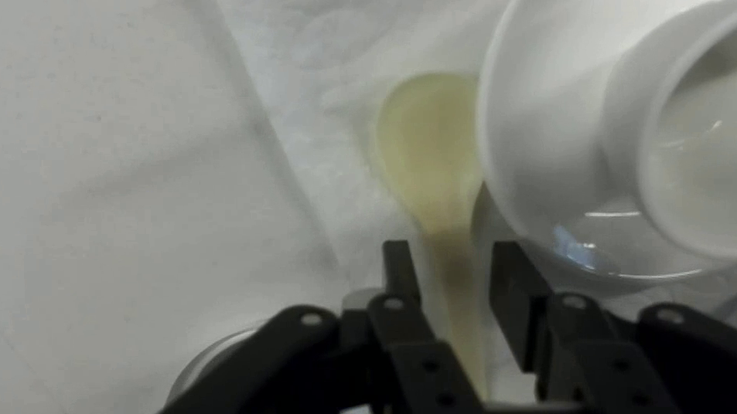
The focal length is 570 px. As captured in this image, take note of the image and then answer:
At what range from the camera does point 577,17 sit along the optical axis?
0.541 ft

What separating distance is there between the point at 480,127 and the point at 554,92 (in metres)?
0.024

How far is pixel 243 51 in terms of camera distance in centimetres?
16.7

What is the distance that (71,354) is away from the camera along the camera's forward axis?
8.22 inches

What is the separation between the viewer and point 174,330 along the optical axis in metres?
0.207

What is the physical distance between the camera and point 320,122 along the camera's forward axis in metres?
0.178

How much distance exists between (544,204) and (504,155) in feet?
0.071

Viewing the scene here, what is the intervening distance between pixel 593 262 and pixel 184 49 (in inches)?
5.82

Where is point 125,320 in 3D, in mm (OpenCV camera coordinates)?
(-88, 41, 204)

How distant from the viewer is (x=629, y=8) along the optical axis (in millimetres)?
165

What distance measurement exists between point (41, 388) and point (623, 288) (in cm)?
22.3

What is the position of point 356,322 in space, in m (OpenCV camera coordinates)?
(-0.003, 0.026, 0.128)

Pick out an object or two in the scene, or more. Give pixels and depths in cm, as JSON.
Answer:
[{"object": "white napkin", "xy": [319, 25], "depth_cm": 16.5}, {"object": "saucer", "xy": [535, 103], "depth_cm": 17.2}, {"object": "spoon", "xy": [429, 142], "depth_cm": 18.0}]

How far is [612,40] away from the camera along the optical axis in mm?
168

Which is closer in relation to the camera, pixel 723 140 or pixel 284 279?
pixel 723 140

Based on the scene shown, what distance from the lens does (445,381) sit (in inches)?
3.69

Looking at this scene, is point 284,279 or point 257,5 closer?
point 257,5
